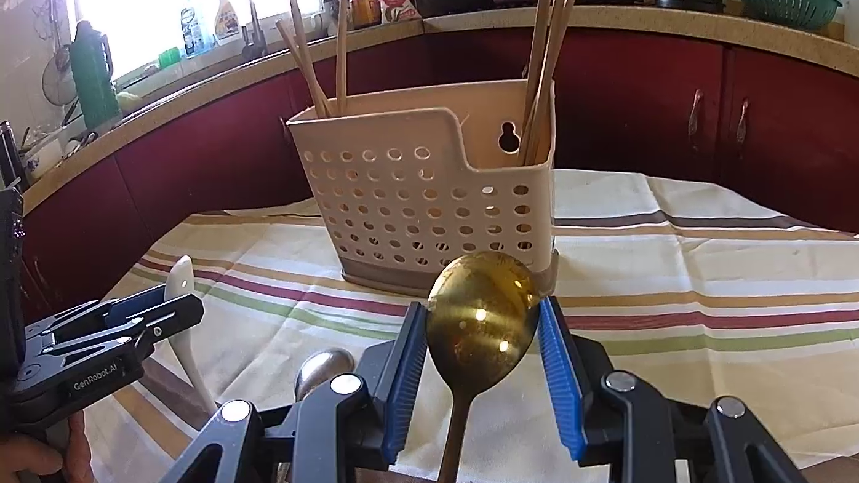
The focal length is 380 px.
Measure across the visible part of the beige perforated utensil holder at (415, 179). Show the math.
Physical size ~ 15.8 cm
Edge pixels: (420, 87), (423, 294)
Size in pixels = sqrt((423 - 420)**2 + (294 - 87)**2) = 207 px
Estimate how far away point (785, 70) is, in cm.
37.3
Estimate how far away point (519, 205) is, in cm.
23.7
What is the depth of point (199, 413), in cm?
19.6
